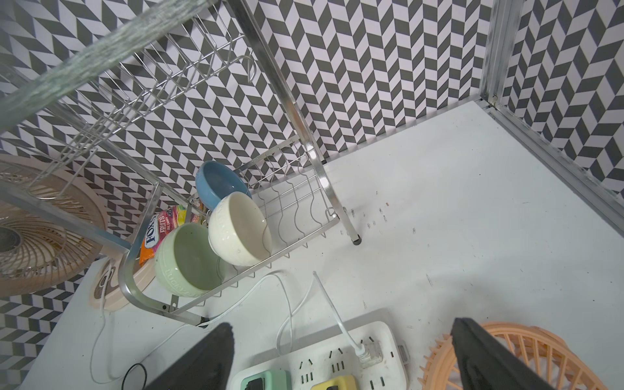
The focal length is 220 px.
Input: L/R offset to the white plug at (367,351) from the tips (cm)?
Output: 5.1 cm to the right
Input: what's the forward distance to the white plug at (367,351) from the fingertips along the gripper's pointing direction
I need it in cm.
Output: 9.6 cm
